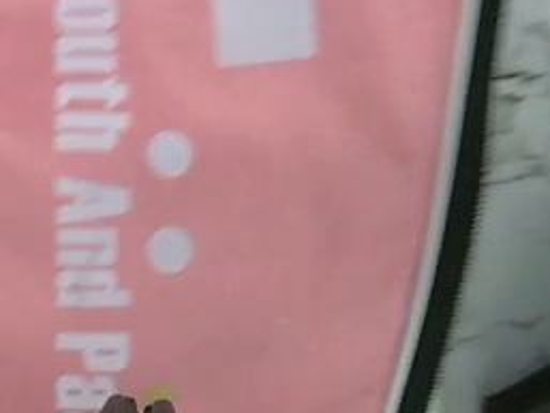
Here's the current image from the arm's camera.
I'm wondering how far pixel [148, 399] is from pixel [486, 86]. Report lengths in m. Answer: 0.135 m
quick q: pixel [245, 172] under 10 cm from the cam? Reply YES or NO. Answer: NO
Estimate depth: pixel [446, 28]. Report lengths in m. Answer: 0.241 m
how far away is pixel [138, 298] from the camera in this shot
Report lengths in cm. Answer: 20.8 cm
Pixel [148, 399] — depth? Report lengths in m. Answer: 0.210 m
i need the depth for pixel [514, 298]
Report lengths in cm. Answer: 27.8 cm
